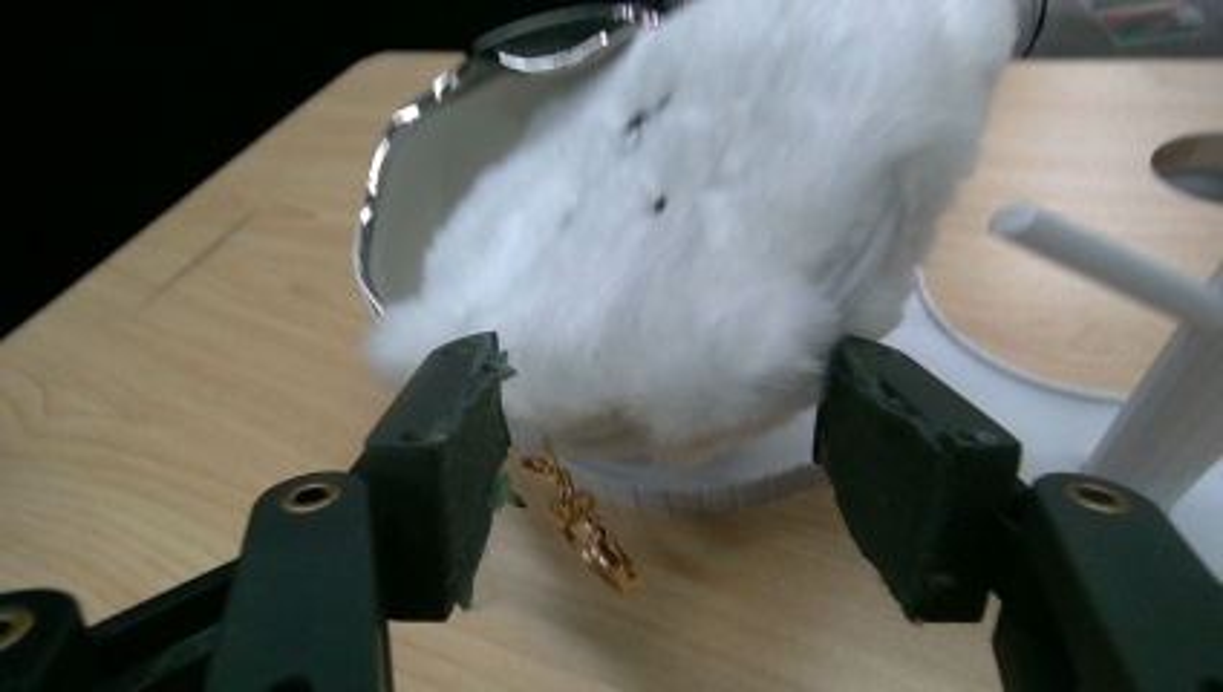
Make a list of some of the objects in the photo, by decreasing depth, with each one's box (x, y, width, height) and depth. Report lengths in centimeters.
silver-rimmed white bowl: [352, 3, 470, 510], 19.5 cm
white plastic stand: [992, 205, 231, 305], 13.9 cm

